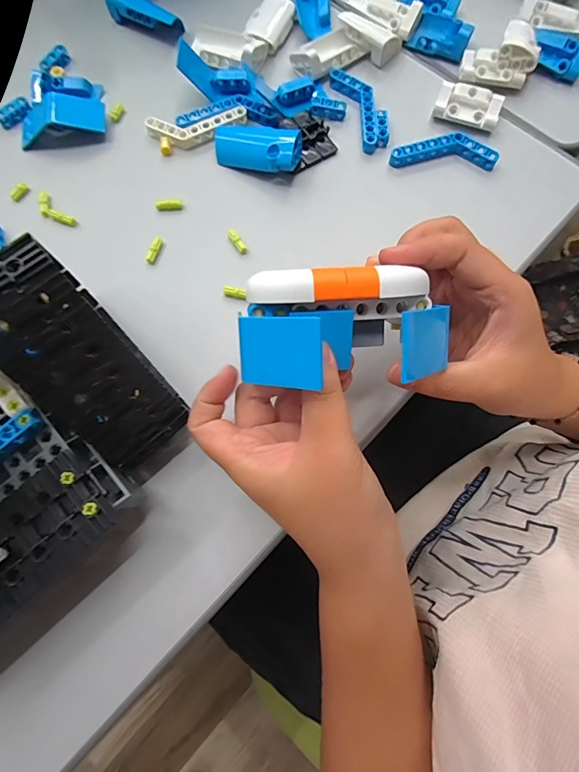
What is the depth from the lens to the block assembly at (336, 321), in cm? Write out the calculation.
Edges: (239, 334), (449, 322)
True size across the view ≈ 9.9 cm
Size in the image = √((449 - 239)² + (334 - 322)²) = 210 px
Focal length ≈ 410 px
Depth = focal length · true size / size in the image = 410 · 9.9 / 210 = 19.3 cm
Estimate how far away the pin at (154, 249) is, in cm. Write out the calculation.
Edges: (160, 237), (148, 264)
True size across the view ≈ 2.2 cm
Size in the image = √((160 - 148)² + (264 - 237)²) = 30 px
Depth = focal length · true size / size in the image = 410 · 2.2 / 30 = 30.1 cm
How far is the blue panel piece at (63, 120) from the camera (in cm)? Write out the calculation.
Edges: (22, 125), (105, 109)
True size across the view ≈ 6.9 cm
Size in the image = √((105 - 22)² + (125 - 109)²) = 85 px
Depth = focal length · true size / size in the image = 410 · 6.9 / 85 = 33.3 cm
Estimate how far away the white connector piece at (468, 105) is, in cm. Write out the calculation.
Edges: (437, 97), (499, 114)
True size across the view ≈ 5.2 cm
Size in the image = √((499 - 437)² + (114 - 97)²) = 64 px
Depth = focal length · true size / size in the image = 410 · 5.2 / 64 = 33.3 cm
